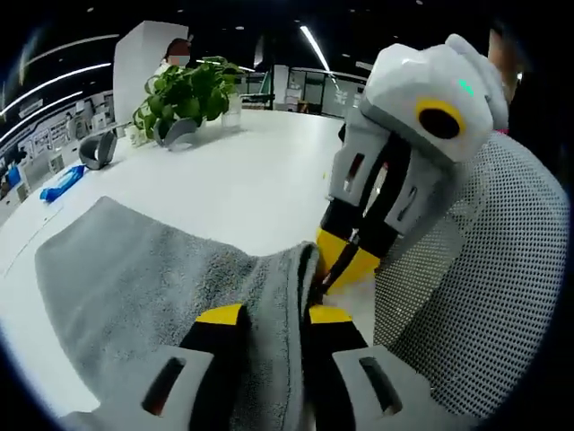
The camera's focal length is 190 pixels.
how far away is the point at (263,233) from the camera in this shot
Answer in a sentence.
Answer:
The camera is 20.8 centimetres from the point at (263,233).
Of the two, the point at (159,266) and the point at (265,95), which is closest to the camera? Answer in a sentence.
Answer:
The point at (159,266) sits closer.
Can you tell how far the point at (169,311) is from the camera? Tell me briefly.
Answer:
Somewhere near 11.5 centimetres.
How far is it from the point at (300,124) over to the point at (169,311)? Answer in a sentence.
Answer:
They're about 95.5 centimetres apart.
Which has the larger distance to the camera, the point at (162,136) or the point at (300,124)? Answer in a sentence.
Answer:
It's the point at (300,124).
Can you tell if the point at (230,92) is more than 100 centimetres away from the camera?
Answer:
no
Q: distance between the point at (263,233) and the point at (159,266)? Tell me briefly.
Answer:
Straight line: 11.5 centimetres.
